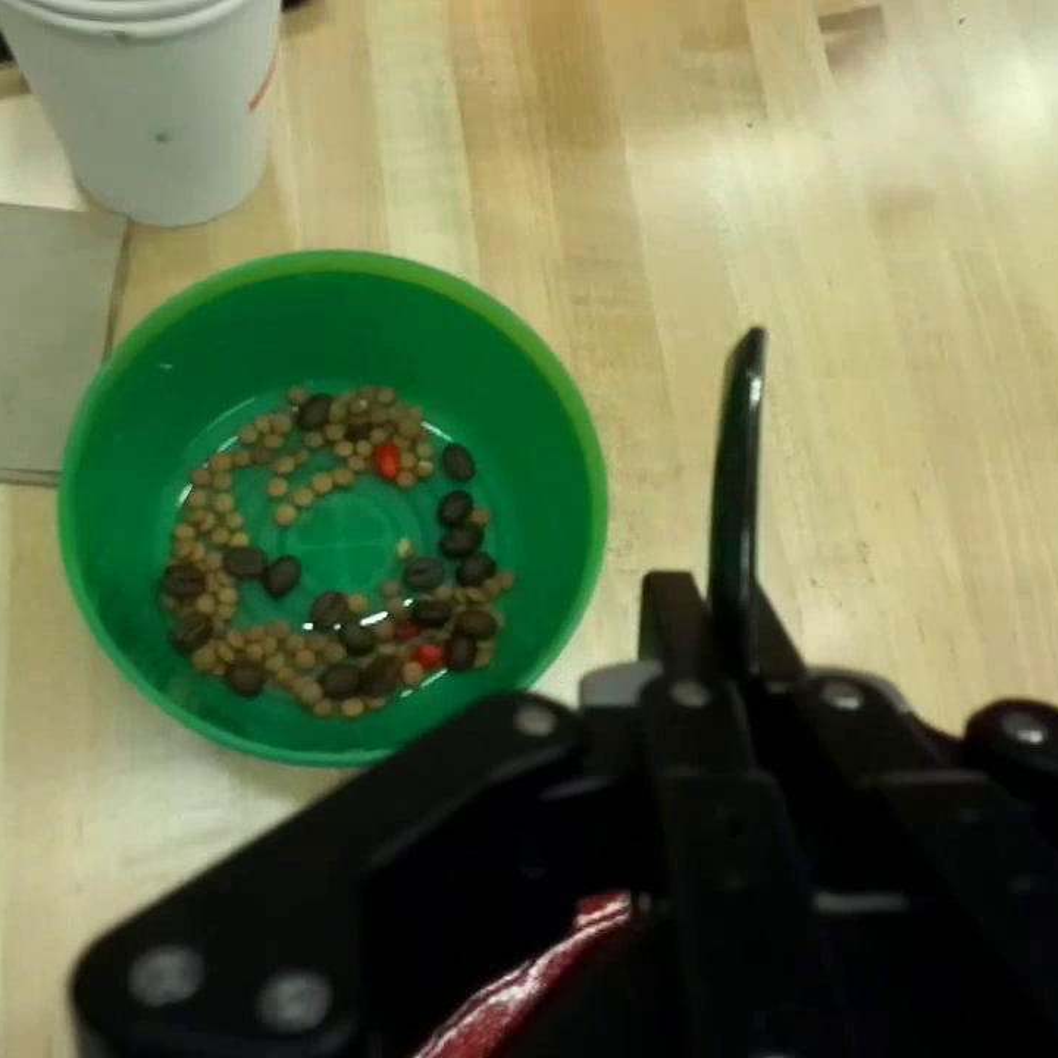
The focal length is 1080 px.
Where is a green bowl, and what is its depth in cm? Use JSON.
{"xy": [332, 321], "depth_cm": 27.4}
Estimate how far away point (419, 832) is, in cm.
10.0
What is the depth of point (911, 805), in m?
0.099
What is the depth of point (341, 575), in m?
0.278
